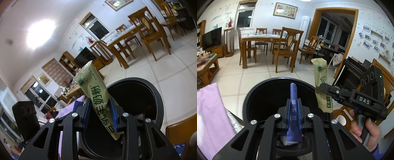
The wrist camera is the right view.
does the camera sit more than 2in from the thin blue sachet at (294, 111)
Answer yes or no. yes
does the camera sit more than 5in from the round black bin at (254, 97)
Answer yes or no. yes
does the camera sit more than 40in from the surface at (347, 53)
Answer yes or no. yes
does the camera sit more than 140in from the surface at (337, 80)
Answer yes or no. no
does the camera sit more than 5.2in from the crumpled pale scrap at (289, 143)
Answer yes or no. yes
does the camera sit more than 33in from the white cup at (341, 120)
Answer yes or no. no
